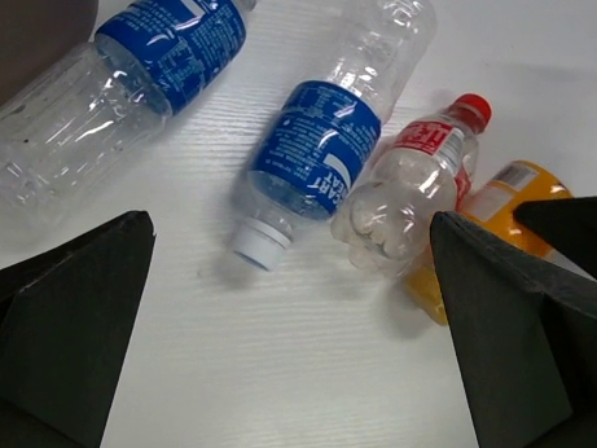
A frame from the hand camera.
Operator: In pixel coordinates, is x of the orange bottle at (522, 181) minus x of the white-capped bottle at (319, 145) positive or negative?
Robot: Positive
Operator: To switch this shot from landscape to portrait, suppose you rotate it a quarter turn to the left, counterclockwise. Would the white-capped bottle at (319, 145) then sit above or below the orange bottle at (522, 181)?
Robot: Below
